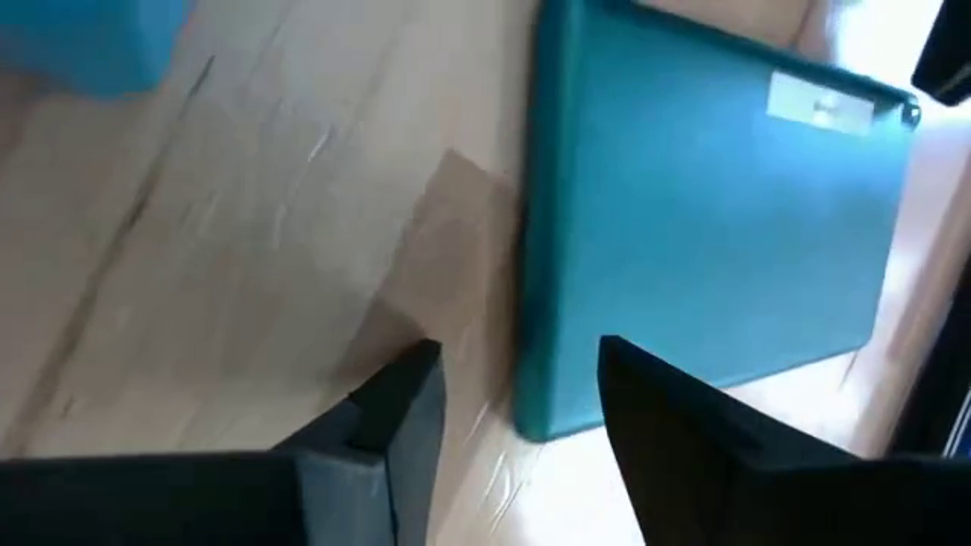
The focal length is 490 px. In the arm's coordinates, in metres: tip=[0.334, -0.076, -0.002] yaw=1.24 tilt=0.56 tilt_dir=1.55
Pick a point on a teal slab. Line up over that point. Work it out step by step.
Teal slab: at (713, 207)
Going straight down, the gripper lands at: (503, 339)
Gap right in the picture ≈ 0.065 m
Gap up in the picture ≈ 0.031 m
Picture right, in the arm's axes = (cos(yaw), sin(yaw)) = (cos(1.24), sin(1.24)) = (0.325, 0.946)
Picture up, in the arm's axes = (-sin(yaw), cos(yaw)) = (-0.946, 0.325)
Move = gap right × picture right + gap up × picture up = 0.065 × (0.325, 0.946) + 0.031 × (-0.946, 0.325) = (-0.008, 0.072) m
Target = tip + move = (0.334, -0.076) + (-0.008, 0.072) = (0.326, -0.004) m
Length of the move = √((-0.008)² + 0.072²) = 0.072 m
Lined up to begin with (within 0.02 m)? 0.072 ≥ 0.02, so no
